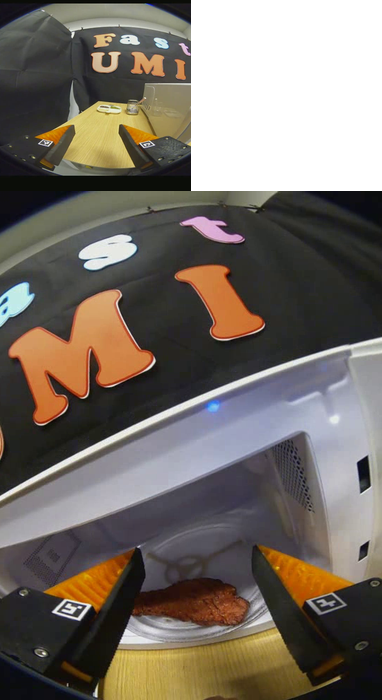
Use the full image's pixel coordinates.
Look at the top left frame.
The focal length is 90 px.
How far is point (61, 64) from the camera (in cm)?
90.2
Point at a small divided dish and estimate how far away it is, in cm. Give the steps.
Location: (109, 109)
Edges: (97, 108), (121, 110)
Span in the image = sqrt((121 - 97)**2 + (110 - 108)**2) = 24 px
True span ~ 17.3 cm
Depth = focal length * true span / span in the image = 90 * 17.3 / 24 = 64.9 cm
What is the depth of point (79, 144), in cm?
24.4
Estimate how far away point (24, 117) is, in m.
0.52
